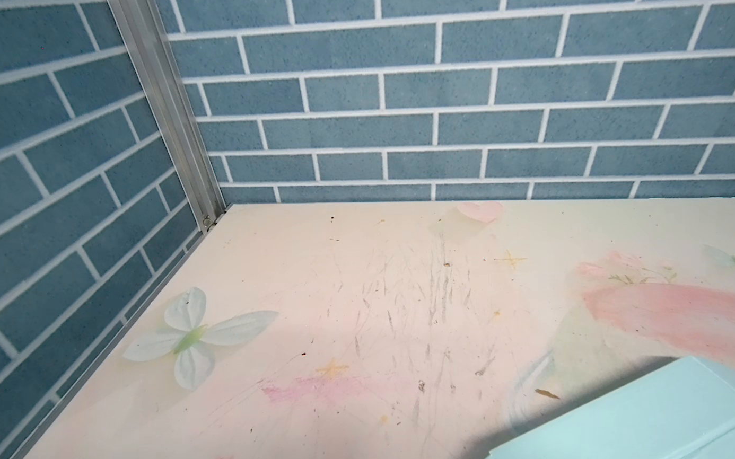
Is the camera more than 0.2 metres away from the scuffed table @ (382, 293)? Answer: yes
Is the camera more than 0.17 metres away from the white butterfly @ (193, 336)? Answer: yes
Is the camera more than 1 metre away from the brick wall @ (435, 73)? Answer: no
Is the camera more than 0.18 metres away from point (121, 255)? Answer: yes
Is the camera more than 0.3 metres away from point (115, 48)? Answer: yes
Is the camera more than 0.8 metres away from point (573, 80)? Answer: no
